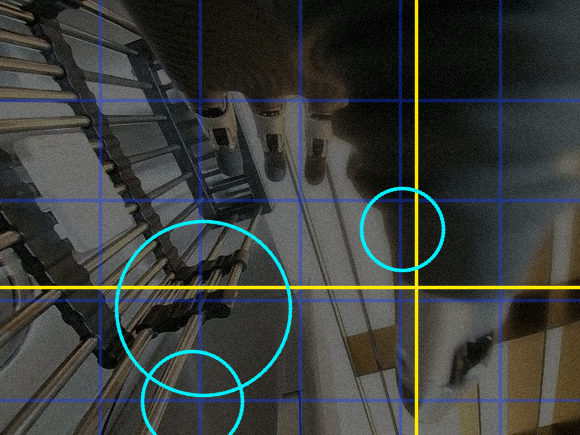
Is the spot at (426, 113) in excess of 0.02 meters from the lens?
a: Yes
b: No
a
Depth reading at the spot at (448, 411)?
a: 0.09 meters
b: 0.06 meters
a
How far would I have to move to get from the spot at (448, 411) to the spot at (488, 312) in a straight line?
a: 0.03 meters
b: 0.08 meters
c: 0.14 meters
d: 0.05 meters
d
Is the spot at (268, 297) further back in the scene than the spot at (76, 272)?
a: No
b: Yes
b
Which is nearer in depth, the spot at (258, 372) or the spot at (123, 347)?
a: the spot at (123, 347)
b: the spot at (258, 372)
a
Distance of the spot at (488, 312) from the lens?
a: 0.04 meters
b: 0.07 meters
b
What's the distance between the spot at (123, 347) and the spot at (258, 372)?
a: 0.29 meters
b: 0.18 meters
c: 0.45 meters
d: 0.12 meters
b
